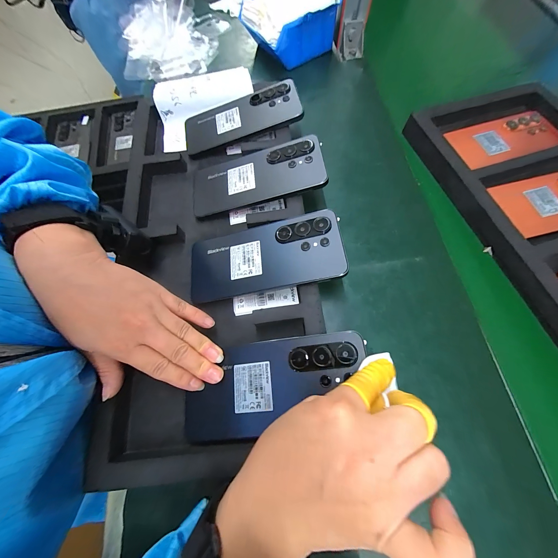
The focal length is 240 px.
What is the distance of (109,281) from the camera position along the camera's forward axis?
0.195 m

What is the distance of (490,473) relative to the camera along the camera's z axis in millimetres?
202

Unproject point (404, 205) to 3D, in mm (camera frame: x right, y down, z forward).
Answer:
(160, -94, 303)

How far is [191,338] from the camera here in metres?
0.224

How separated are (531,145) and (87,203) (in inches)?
22.52

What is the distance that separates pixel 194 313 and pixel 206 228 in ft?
0.378

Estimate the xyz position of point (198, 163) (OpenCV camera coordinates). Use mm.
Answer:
(-116, -166, 340)

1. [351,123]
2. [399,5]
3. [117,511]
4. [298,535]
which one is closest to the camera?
[298,535]

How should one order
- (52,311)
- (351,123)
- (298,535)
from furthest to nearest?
(351,123), (52,311), (298,535)

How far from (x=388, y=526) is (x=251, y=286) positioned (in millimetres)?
191

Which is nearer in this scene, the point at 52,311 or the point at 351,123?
the point at 52,311

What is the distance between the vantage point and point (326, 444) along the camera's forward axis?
126 mm

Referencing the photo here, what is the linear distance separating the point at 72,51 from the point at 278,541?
49.76 inches

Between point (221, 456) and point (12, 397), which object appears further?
point (221, 456)

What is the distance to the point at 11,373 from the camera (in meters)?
0.147

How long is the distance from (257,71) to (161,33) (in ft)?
0.640

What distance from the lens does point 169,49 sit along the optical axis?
444 millimetres

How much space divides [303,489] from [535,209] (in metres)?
0.399

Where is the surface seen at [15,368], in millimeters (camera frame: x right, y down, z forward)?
(-166, 56, 150)

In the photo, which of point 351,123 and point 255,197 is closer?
point 255,197

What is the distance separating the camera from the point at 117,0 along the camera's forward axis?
2.089 ft

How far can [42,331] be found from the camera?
0.178 metres

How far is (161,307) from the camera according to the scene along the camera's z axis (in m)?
0.215
